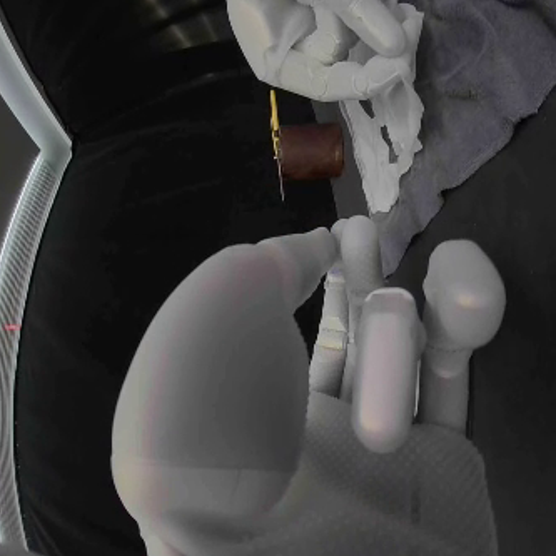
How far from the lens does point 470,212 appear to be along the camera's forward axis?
0.366ft

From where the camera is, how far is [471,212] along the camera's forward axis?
0.110 meters

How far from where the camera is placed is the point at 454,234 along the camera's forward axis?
130 millimetres

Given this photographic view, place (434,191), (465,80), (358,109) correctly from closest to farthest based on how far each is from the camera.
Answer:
(465,80) → (434,191) → (358,109)

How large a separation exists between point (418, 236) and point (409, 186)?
0.037 metres

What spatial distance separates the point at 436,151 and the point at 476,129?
0.042 meters

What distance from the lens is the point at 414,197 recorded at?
0.169 meters

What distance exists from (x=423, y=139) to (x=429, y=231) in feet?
0.200

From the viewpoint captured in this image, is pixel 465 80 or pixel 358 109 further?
pixel 358 109

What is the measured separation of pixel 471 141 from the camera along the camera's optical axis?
0.096 m

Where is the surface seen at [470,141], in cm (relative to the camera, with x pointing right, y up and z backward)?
(11.6, 6.9, -9.7)

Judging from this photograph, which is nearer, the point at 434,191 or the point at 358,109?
the point at 434,191

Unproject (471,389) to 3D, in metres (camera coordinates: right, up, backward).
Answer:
(0.133, -0.061, -0.112)

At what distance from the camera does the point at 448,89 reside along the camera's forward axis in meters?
0.101

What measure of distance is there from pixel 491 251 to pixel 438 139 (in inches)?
2.98

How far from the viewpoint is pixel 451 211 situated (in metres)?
0.130

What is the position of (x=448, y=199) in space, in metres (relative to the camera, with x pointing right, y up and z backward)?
(0.123, 0.047, -0.132)

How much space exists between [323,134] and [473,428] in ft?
1.223

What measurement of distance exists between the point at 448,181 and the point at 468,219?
0.083 ft

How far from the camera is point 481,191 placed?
0.323 feet

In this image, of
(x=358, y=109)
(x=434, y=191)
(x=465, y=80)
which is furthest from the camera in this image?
(x=358, y=109)

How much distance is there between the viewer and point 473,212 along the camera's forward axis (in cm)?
10.9
